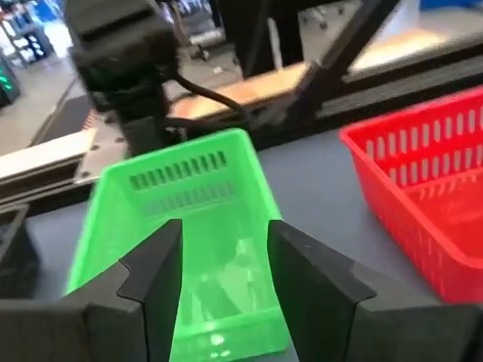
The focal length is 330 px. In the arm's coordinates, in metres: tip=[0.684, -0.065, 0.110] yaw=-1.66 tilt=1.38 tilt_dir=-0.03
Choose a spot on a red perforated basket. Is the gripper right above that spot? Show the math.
Red perforated basket: pixel (451, 188)
Where the gripper would land: (253, 327)
Error right in the picture ≈ 0.144 m
Error up in the picture ≈ 0.101 m
Picture right, in the arm's axes = (cos(yaw), sin(yaw)) = (cos(-1.66), sin(-1.66)) = (-0.089, -0.996)
Picture up, in the arm's axes = (-sin(yaw), cos(yaw)) = (0.996, -0.089)
Move = error right * picture right + error up * picture up = 0.144 * (-0.089, -0.996) + 0.101 * (0.996, -0.089) = (0.088, -0.152) m
New position = tip + move = (0.684, -0.065) + (0.088, -0.152) = (0.772, -0.217) m
Distance to move = sqrt(0.088^2 + (-0.152)^2) = 0.176 m
Lined up (within 0.02 m)? 0.176 >= 0.02, so no
